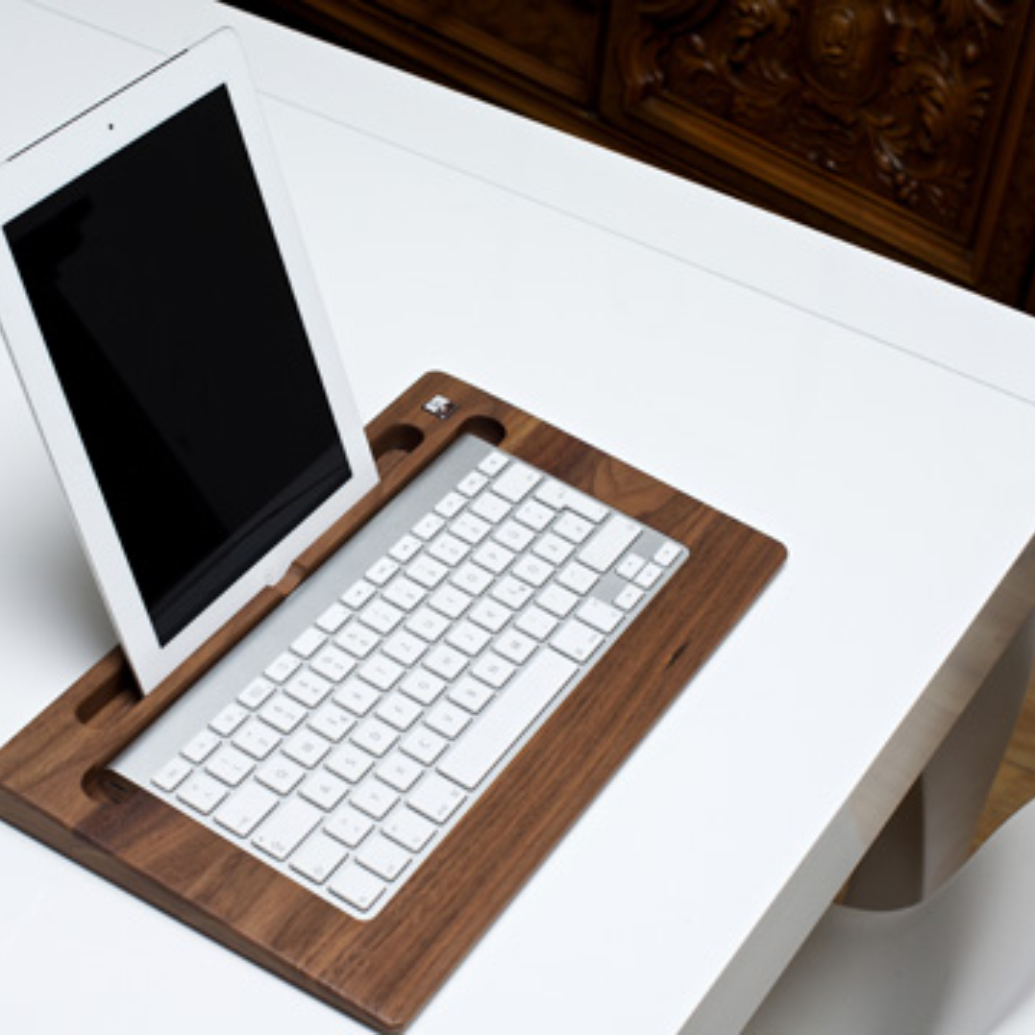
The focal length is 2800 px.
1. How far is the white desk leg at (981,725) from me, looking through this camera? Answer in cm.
155.3 cm
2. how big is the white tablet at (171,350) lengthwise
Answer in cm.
23.8 cm
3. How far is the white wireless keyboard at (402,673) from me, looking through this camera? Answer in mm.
1231 mm
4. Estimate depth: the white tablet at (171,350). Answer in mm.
1216 mm
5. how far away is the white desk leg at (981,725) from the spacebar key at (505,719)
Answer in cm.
42.7 cm
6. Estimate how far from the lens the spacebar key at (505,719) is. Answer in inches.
48.0 in
